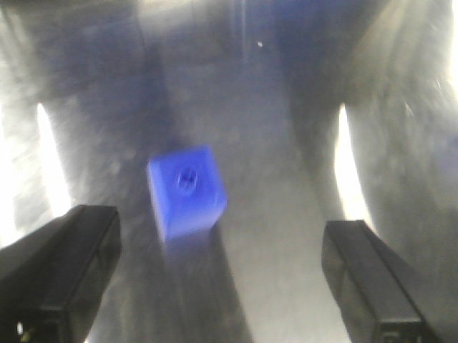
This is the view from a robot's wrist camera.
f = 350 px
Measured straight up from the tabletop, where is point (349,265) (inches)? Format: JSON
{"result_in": 7.9}
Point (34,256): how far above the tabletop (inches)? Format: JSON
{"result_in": 7.9}
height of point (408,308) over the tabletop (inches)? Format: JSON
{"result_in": 8.5}
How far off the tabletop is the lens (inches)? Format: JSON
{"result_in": 11.3}
